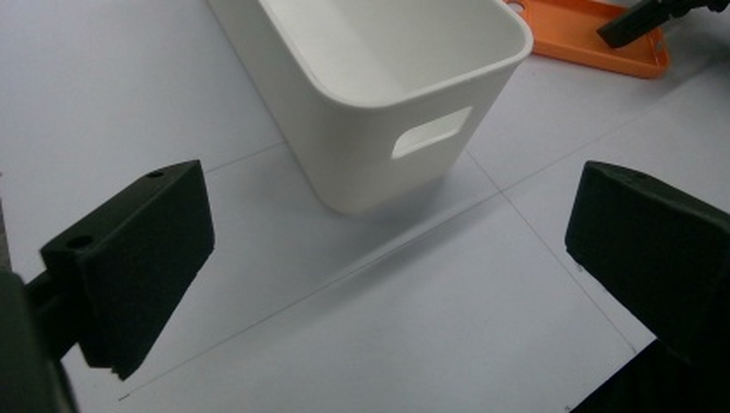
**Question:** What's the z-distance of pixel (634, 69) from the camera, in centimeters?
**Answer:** Approximately 28.8 centimeters

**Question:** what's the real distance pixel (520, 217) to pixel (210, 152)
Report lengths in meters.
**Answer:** Approximately 0.188 meters

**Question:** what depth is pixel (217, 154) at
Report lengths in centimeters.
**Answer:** Approximately 22.2 centimeters

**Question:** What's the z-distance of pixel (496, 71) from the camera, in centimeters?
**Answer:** Approximately 14.3 centimeters

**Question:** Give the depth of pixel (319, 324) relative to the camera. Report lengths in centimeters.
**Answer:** Approximately 18.0 centimeters

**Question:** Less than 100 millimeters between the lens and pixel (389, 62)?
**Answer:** No

